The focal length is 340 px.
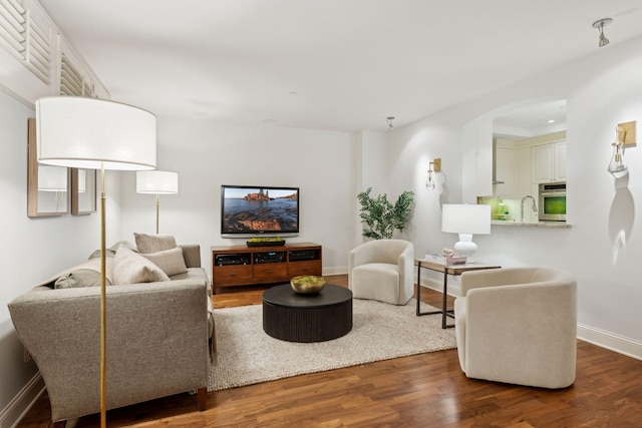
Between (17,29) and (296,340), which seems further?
(296,340)

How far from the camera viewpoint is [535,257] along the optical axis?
11.7 ft

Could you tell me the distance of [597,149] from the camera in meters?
3.05

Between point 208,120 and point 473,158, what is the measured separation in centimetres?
397

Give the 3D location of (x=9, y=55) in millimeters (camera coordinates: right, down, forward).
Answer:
(-1681, -855, 1823)

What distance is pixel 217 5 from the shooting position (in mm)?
2297

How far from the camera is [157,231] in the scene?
15.2 feet

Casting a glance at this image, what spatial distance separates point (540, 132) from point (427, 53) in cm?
403

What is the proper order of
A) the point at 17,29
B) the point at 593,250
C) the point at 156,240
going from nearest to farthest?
the point at 17,29, the point at 593,250, the point at 156,240

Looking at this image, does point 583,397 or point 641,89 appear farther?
point 641,89

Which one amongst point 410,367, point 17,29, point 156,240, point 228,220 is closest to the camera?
point 17,29

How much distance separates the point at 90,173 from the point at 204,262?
2.38 metres

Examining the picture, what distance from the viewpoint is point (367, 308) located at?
3.89 metres

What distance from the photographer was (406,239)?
220 inches

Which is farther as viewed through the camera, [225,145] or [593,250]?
[225,145]

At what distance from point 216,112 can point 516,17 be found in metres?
3.81

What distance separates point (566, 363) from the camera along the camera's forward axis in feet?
7.20

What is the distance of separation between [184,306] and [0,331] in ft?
3.11

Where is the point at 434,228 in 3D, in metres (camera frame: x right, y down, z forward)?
(1.66, 0.21, 4.94)

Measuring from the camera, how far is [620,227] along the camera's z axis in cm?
285

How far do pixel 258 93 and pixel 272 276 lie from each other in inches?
102

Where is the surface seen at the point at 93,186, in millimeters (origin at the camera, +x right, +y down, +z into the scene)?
(-2306, -275, 3428)

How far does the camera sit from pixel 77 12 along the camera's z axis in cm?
236
